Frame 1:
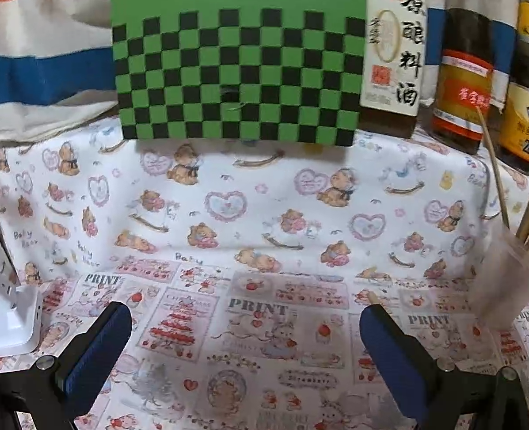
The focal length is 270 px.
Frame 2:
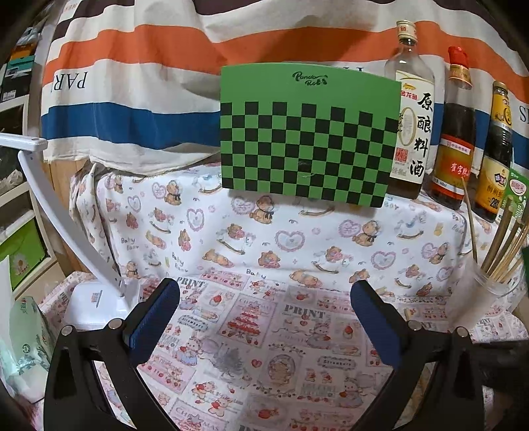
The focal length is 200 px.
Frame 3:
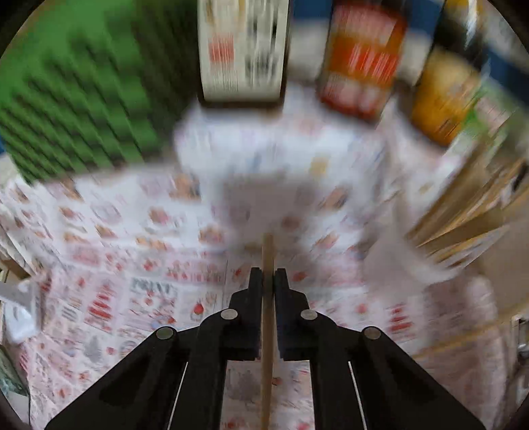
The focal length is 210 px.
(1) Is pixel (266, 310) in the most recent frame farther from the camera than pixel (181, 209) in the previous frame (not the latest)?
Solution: No.
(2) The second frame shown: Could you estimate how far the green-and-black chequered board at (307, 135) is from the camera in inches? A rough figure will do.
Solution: 7 inches.
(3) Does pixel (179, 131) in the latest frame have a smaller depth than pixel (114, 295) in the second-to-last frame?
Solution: Yes.
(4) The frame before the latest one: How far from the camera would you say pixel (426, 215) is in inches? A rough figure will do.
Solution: 8 inches.
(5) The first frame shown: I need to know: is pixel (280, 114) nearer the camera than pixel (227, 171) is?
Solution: Yes.
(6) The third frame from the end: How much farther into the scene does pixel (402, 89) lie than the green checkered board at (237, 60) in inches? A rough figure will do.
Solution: 2 inches.
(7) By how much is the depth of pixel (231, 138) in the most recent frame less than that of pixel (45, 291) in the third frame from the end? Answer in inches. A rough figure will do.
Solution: 4 inches.
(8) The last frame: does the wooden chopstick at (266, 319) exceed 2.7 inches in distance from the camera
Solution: Yes.
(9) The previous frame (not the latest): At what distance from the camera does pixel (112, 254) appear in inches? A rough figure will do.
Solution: 14 inches.
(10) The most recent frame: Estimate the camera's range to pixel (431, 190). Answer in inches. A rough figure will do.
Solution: 7 inches.
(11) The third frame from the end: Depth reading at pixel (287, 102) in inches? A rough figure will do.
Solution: 7 inches.
